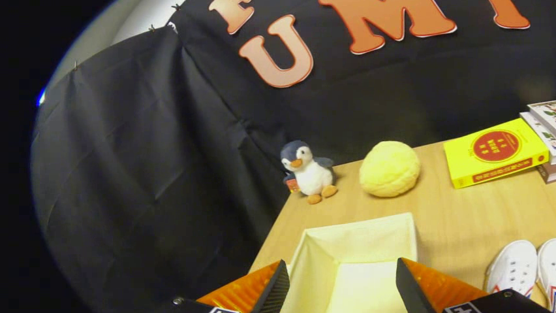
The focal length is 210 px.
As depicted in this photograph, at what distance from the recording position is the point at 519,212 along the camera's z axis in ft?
0.653

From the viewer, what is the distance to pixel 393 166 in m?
0.454

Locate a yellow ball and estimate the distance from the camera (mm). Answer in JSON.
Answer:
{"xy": [389, 168], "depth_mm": 458}

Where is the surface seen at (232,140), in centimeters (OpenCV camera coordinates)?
(-22.7, -9.3, 104.1)

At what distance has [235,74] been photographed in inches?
36.74

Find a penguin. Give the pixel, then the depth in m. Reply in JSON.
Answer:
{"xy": [308, 171], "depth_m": 0.668}

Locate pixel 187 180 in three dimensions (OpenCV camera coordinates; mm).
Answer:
(-415, 107, 906)

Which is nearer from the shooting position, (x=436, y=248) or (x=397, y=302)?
(x=397, y=302)

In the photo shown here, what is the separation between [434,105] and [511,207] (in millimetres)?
460

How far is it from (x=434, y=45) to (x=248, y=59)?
28.23 inches

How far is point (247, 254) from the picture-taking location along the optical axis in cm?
95.7

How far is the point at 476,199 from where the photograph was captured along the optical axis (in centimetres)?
30.8

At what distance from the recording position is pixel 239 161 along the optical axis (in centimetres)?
103.6

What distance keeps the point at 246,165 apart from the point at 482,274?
1012mm

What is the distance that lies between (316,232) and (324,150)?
0.646m

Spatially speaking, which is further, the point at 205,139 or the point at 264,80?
the point at 205,139

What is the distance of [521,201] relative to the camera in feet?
0.684

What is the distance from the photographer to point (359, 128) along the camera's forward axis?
2.534 ft

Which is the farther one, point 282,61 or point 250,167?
point 250,167

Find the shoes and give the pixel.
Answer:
(534,272)

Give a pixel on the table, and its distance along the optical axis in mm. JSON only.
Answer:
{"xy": [502, 214], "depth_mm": 231}
